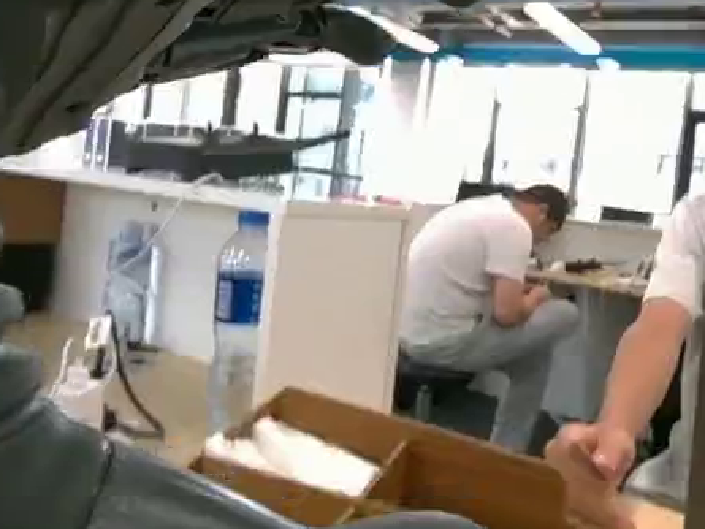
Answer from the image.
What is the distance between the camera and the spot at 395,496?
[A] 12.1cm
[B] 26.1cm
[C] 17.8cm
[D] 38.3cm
[D]

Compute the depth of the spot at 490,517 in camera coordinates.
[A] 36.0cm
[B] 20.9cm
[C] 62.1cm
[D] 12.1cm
[A]

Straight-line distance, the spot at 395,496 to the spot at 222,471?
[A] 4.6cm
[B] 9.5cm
[B]

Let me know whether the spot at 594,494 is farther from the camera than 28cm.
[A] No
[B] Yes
[B]

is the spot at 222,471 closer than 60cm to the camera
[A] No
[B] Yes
[B]

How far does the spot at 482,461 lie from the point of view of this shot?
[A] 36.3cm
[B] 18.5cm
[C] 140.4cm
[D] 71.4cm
[A]

